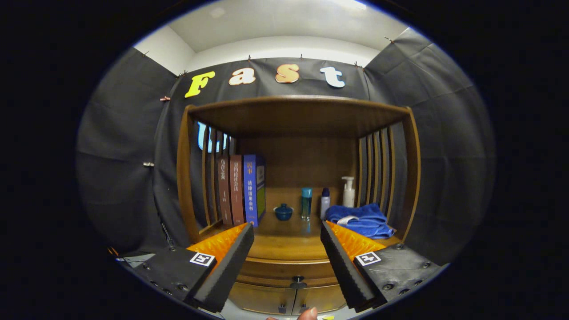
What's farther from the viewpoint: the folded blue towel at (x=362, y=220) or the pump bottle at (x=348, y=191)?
the pump bottle
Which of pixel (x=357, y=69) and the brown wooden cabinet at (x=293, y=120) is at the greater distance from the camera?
I'd go with pixel (x=357, y=69).
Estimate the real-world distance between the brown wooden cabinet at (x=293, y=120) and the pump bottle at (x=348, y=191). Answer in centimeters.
Just about 34 centimeters.
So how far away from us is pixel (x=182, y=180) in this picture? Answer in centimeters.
Around 26 centimeters.
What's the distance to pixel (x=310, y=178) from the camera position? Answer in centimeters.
Maybe 59 centimeters.
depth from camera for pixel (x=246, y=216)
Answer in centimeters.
Estimated at 43 centimeters.
